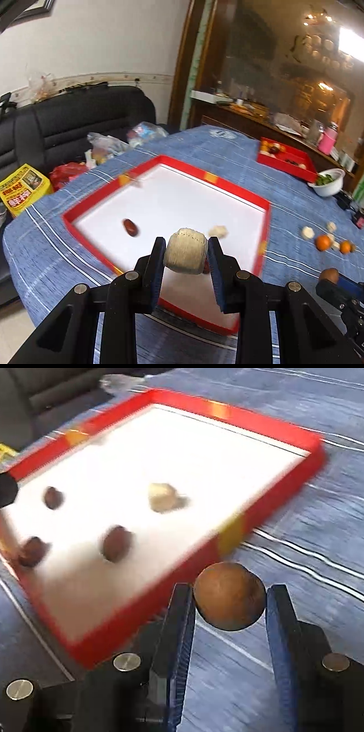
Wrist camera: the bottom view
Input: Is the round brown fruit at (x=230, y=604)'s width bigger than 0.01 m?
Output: yes
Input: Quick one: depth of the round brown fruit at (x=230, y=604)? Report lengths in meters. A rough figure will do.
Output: approximately 0.11 m
